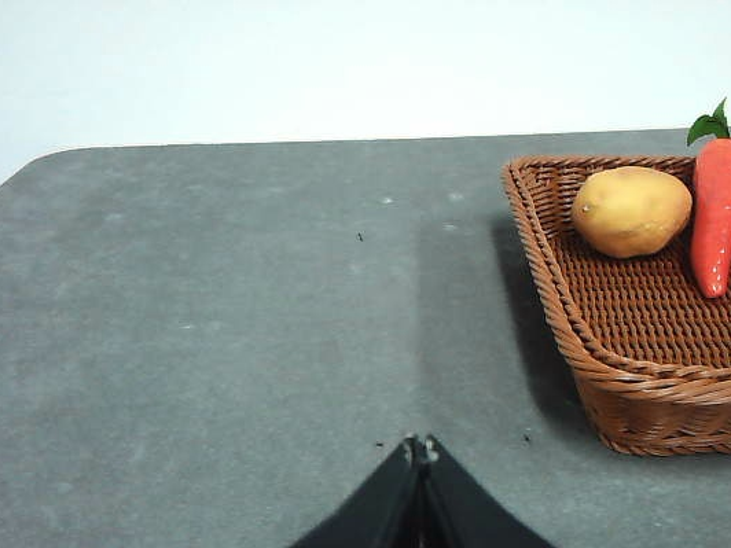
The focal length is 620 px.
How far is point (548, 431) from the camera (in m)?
0.315
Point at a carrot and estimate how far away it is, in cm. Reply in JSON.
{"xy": [726, 168], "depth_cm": 44.1}
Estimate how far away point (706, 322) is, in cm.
38.5
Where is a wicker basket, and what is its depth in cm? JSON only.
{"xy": [682, 371], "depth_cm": 25.9}
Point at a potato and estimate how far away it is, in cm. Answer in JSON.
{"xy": [627, 209], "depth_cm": 41.9}
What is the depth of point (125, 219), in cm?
53.7
